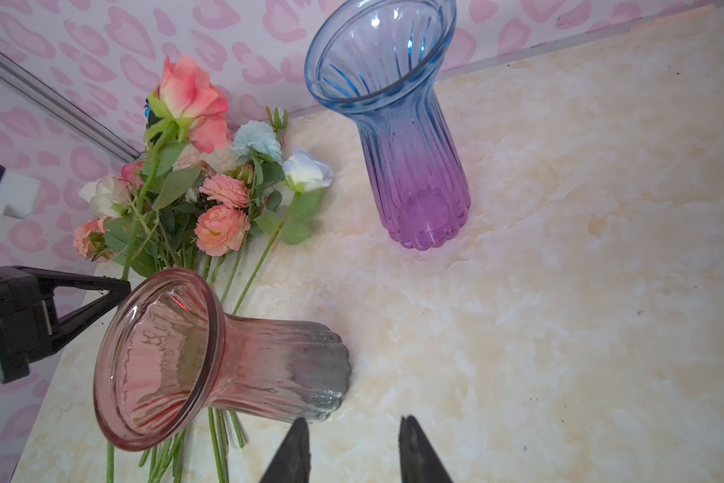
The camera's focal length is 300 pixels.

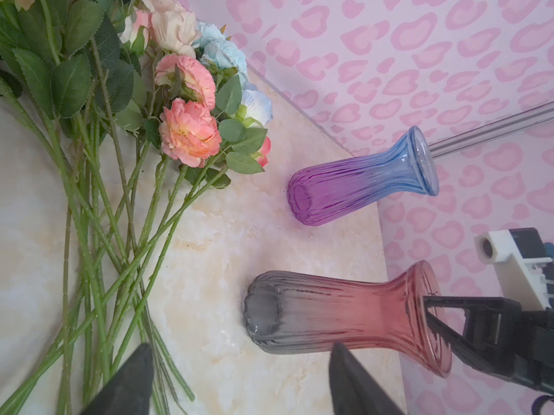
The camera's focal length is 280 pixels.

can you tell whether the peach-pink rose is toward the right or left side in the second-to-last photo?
left
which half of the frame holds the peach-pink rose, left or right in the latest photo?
left
